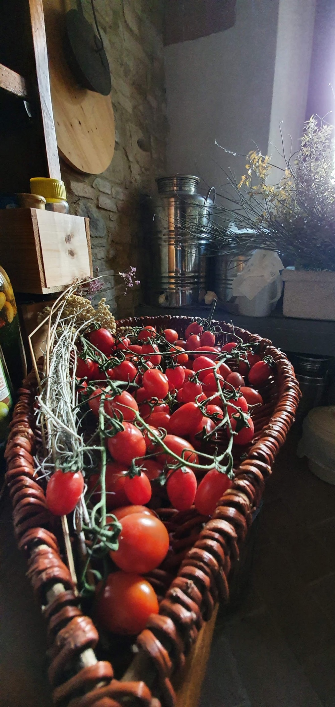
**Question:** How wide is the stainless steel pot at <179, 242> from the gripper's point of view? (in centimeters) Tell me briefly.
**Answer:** The physical width of the stainless steel pot at <179, 242> comes out to 18.3 centimeters.

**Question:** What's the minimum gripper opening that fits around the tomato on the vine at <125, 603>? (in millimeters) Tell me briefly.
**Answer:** The width across the tomato on the vine at <125, 603> works out to 44 millimeters.

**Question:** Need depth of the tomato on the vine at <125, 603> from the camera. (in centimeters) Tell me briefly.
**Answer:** The tomato on the vine at <125, 603> appears at a camera distance of 25.2 centimeters.

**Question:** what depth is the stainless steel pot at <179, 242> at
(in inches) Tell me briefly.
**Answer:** The stainless steel pot at <179, 242> has a depth from the camera of 46.1 inches.

